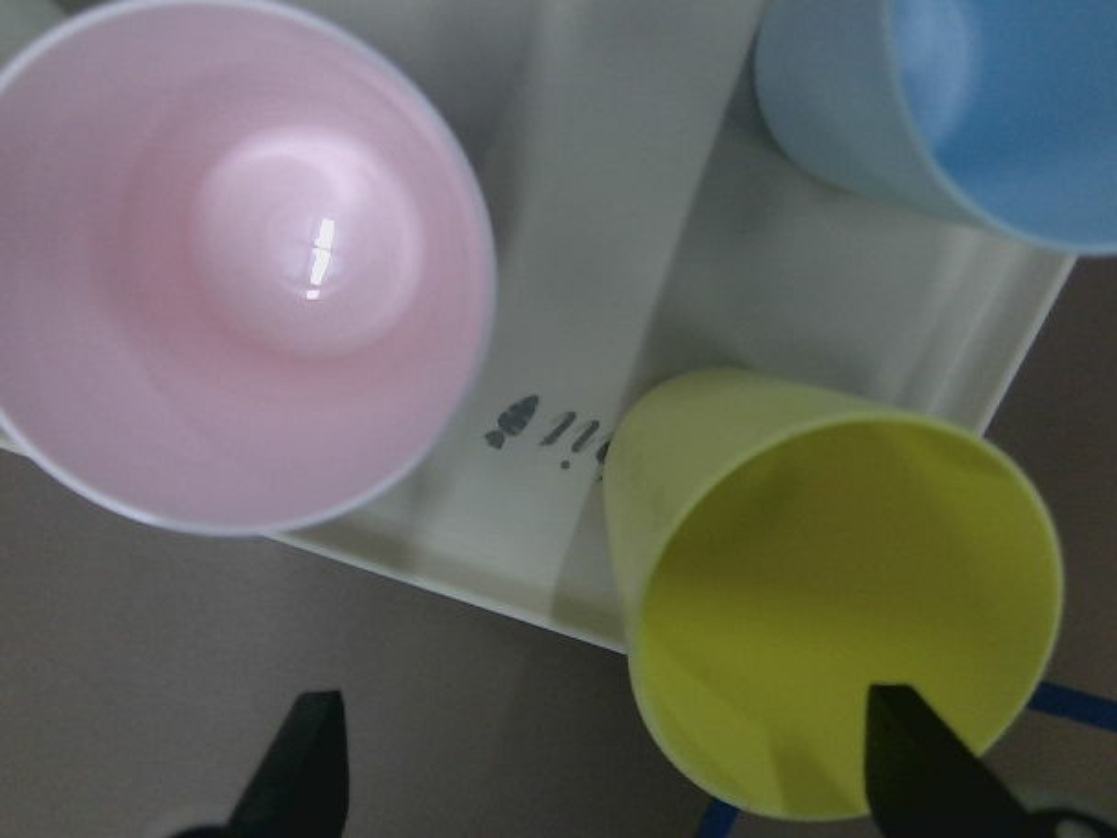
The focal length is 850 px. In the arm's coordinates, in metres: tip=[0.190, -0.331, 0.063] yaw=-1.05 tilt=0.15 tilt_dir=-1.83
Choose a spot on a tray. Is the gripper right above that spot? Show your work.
Tray: at (665, 249)
Spot straight below the gripper: (555, 562)
Gap right in the picture ≈ 0.028 m
Gap up in the picture ≈ 0.082 m
Picture right, in the arm's axes = (cos(yaw), sin(yaw)) = (cos(-1.05), sin(-1.05)) = (0.498, -0.867)
Picture up, in the arm's axes = (-sin(yaw), cos(yaw)) = (0.867, 0.498)
Move = gap right × picture right + gap up × picture up = 0.028 × (0.498, -0.867) + 0.082 × (0.867, 0.498) = (0.085, 0.017) m
Goal = tip + move = (0.190, -0.331) + (0.085, 0.017) = (0.275, -0.314) m
Distance to move = √(0.085² + 0.017²) = 0.087 m
Lined up (within 0.02 m)? 0.087 ≥ 0.02, so no
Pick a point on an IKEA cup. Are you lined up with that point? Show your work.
IKEA cup: at (816, 544)
Spot straight below the gripper: (555, 562)
Gap right in the picture ≈ 0.061 m
Gap up in the picture ≈ 0.010 m
Picture right, in the arm's axes = (cos(yaw), sin(yaw)) = (cos(-1.05), sin(-1.05)) = (0.498, -0.867)
Picture up, in the arm's axes = (-sin(yaw), cos(yaw)) = (0.867, 0.498)
Move = gap right × picture right + gap up × picture up = 0.061 × (0.498, -0.867) + 0.010 × (0.867, 0.498) = (0.039, -0.048) m
Goal = tip + move = (0.190, -0.331) + (0.039, -0.048) = (0.229, -0.379) m
Distance to move = √(0.039² + (-0.048)²) = 0.062 m
Lined up (within 0.02 m)? 0.062 ≥ 0.02, so no
